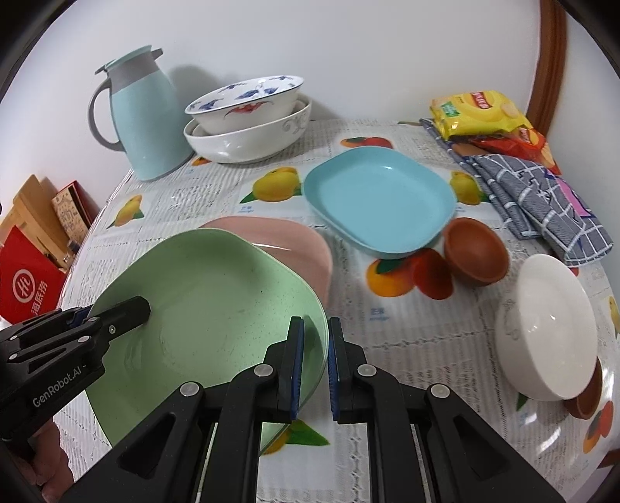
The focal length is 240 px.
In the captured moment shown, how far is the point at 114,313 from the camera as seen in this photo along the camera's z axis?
10.4 centimetres

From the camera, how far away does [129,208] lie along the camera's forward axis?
287 mm

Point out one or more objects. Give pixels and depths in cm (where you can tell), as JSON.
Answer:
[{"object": "light blue jug", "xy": [143, 116], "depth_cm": 24.1}, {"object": "blue plate", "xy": [380, 197], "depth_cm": 24.5}, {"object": "blue-flowered bowl", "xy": [248, 100]}, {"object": "small brown bowl", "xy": [475, 249], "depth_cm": 19.3}, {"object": "checked cloth", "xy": [543, 193]}, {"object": "table", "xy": [419, 329], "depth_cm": 17.0}]

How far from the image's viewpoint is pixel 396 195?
0.25 metres

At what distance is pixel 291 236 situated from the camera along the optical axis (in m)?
0.19

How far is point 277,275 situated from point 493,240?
200 millimetres

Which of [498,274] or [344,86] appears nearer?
[498,274]

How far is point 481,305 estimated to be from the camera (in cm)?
17.5

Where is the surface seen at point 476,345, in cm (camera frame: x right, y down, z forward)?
(13.3, 6.7, 15.6)

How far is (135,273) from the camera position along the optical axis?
13.3 centimetres

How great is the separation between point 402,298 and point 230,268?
13.5 centimetres

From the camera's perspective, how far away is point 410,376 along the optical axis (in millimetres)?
150

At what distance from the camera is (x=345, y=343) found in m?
0.10

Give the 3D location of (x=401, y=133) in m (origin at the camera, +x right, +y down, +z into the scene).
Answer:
(0.153, -0.232, 0.358)

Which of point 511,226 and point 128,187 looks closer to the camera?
point 511,226

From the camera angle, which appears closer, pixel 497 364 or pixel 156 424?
pixel 156 424

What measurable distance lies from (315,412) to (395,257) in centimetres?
13.6

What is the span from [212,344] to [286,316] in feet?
0.17
